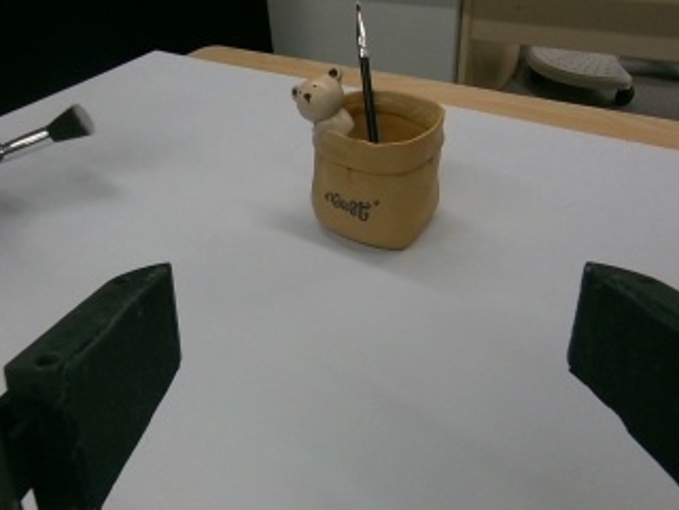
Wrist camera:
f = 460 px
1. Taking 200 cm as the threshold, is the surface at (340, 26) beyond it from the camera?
nope
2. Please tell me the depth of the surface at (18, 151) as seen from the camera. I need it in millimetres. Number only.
361
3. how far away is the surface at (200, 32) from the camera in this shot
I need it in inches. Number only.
60.5
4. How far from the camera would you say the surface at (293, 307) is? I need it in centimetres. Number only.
26.7
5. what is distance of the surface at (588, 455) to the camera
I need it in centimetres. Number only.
19.1
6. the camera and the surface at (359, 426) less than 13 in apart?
yep
